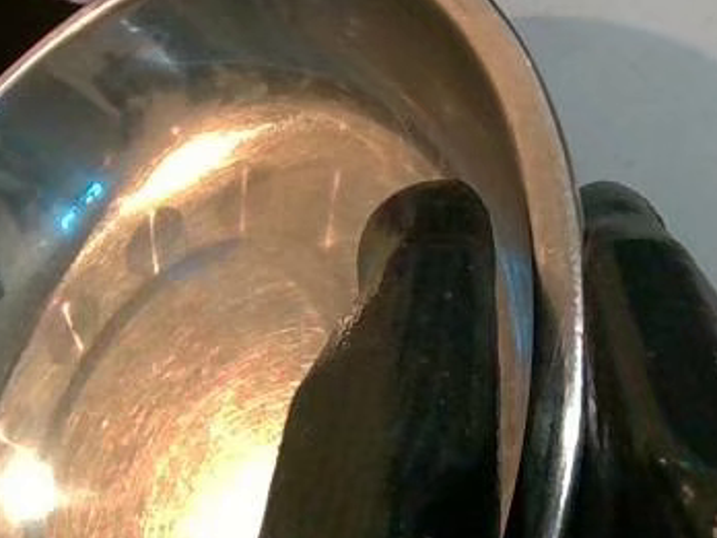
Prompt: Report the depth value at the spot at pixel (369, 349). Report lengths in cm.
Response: Somewhere near 6.8 cm.

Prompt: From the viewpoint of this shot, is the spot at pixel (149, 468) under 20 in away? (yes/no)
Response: yes

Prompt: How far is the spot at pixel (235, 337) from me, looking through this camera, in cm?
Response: Roughly 15.4 cm.

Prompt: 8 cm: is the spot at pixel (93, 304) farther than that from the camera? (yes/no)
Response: yes

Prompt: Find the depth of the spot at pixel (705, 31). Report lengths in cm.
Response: I'd say 12.6 cm.

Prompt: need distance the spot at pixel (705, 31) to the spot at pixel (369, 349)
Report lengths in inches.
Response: ~3.6 in

